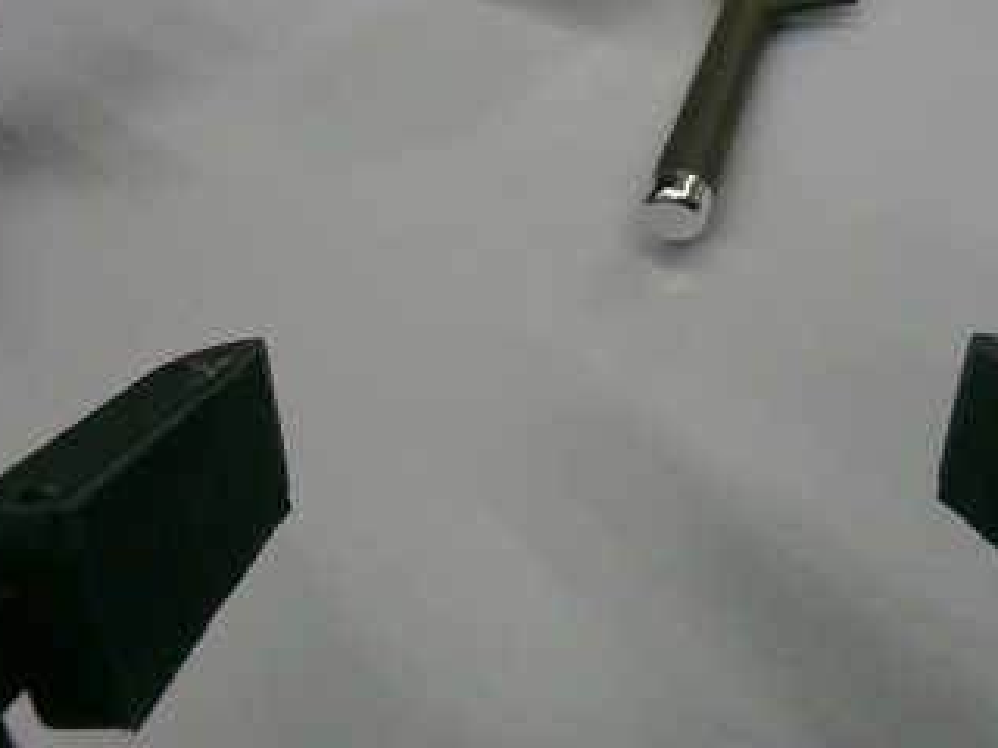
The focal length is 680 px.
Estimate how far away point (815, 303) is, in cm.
17.6
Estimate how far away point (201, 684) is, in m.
0.158
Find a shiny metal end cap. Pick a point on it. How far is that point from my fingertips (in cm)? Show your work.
Where the fingertips would meet: pixel (617, 413), depth ≈ 11.2 cm
Shiny metal end cap: pixel (681, 194), depth ≈ 18.4 cm
Ahead = object depth - fingertip depth = 18.4 - 11.2 = 7.2 cm
Right of the fingertips ≈ 2.3 cm
Down from the fingertips ≈ -5.5 cm
Straight-line distance = √(ahead² + right² + down²) = √(7.2² + 2.3² + (-5.5)²) = 9.3 cm
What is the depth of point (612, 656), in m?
0.141
